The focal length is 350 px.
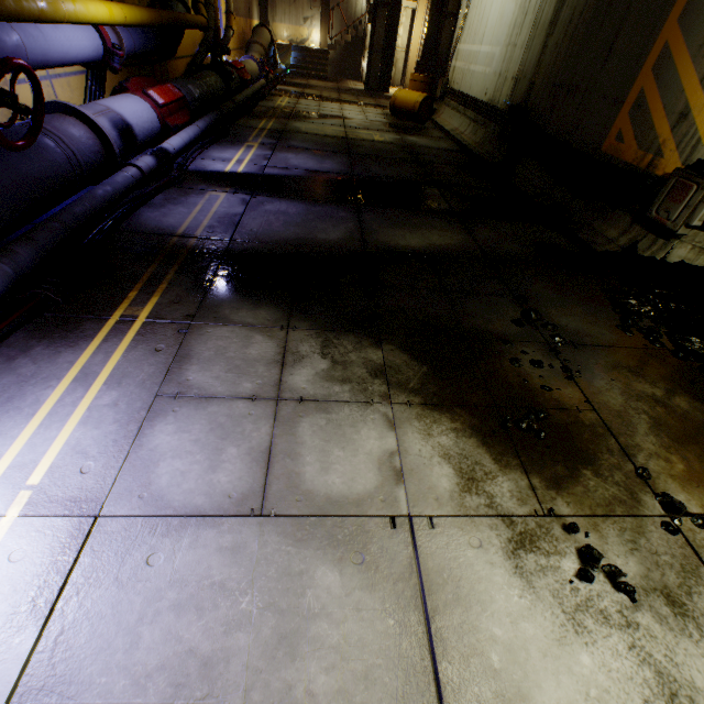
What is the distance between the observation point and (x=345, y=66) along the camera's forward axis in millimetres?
21625

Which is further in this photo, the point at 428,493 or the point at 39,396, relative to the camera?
the point at 39,396

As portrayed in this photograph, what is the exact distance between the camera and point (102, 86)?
6160 millimetres

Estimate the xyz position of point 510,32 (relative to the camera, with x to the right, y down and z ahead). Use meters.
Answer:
(3.70, -7.43, 8.19)

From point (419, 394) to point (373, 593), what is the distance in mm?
1257

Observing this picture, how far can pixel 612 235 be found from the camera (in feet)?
16.2

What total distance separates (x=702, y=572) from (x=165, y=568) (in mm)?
2589

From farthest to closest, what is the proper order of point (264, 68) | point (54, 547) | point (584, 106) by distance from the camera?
point (264, 68), point (584, 106), point (54, 547)

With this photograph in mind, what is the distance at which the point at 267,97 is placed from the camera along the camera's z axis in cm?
1204

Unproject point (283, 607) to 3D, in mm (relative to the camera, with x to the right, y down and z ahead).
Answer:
(-288, 1070, 1473)

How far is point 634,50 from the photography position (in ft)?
16.0

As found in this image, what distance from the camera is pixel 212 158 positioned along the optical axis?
607cm

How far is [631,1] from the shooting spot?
4938mm

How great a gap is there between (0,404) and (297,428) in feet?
5.64

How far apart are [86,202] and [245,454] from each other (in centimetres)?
329

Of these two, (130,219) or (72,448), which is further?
(130,219)

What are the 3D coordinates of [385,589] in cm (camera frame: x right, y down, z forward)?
(15, 105, 156)

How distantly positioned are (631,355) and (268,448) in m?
3.17

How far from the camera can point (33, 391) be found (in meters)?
2.13

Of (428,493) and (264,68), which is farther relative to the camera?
(264,68)

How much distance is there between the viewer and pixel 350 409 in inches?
90.4

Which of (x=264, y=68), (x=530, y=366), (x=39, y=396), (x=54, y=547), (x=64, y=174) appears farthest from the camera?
(x=264, y=68)

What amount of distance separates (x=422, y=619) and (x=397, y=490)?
1.89 feet
